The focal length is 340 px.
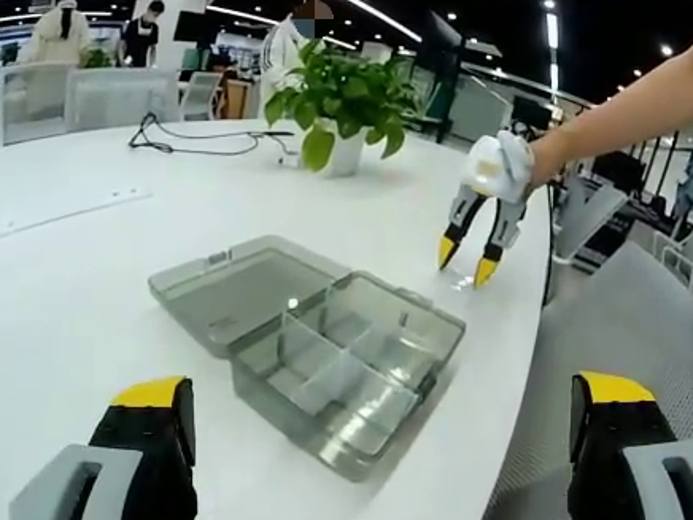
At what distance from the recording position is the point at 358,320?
0.322 meters

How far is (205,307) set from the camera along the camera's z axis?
0.256 m

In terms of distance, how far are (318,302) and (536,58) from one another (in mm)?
5844

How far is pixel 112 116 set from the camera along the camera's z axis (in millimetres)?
845

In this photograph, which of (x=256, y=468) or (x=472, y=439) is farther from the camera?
(x=472, y=439)

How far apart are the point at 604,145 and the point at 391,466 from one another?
0.418 metres

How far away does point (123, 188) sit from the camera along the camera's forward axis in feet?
1.533

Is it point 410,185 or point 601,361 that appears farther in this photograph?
point 410,185

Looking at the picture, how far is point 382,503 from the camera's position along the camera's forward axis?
0.166 meters

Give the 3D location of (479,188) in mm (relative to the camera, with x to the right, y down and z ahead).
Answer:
(141, -76, 332)

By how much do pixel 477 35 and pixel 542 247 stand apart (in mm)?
5251

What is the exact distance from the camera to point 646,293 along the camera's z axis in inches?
8.84

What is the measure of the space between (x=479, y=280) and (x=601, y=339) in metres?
0.186

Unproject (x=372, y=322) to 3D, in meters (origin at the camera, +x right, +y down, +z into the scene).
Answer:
(0.025, 0.060, 0.321)

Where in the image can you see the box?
(315, 355)

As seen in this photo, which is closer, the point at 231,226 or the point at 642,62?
the point at 231,226

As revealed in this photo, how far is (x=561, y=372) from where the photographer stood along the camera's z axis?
26.1cm

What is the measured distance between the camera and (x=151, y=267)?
32.1 cm
